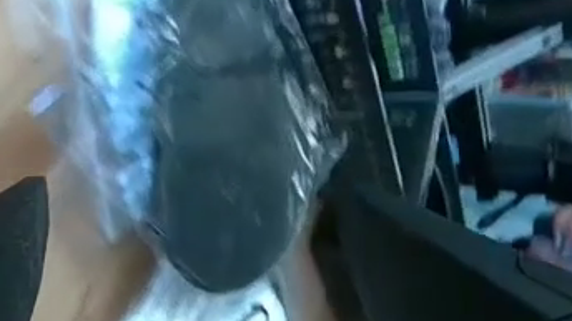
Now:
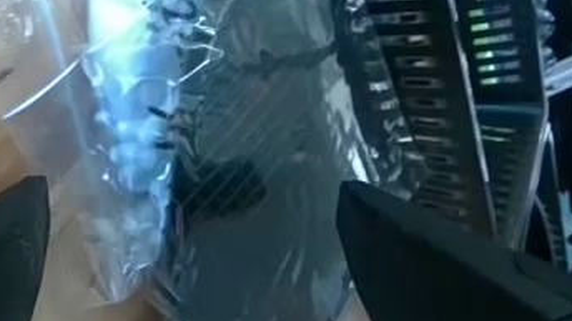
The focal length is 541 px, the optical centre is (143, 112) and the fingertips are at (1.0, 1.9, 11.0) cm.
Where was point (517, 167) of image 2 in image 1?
[418, 143]
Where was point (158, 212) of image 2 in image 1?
[145, 176]
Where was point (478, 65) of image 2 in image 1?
[384, 63]
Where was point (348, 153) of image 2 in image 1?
[289, 130]
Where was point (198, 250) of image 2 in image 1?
[178, 201]
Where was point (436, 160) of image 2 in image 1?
[354, 137]
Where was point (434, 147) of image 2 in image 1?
[352, 126]
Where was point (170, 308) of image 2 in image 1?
[157, 243]
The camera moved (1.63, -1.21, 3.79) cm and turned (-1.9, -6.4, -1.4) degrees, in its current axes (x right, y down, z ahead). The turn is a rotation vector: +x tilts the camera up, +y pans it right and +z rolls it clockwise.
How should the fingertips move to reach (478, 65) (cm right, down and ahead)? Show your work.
Match in image 1: (384, 63)
Lens distortion: small
Without the rotation = (384, 63) rotated by (1.9, 6.4, 1.4) degrees = (463, 48)
Shift in y = 48 - 65 = -17 px
Pixels from centre = 48 - 112 = -64 px
Depth = (focal length * move down - pixels from centre * move ahead) / shift = (541 * (-1.21) - (-64) * 3.79) / (-17) = (-654.61 - (-242.56)) / (-17) = -412.05 / (-17) = 24.2 cm
Right of the camera ~ 15.2 cm
Down from the camera ~ -2.1 cm
From the fingertips = (right, down, depth) - fingertips = (15.2, -2.1, 24.2) - (1.0, 1.9, 11.0) = (14.2, -4.0, 13.2) cm
Between the fingers? no
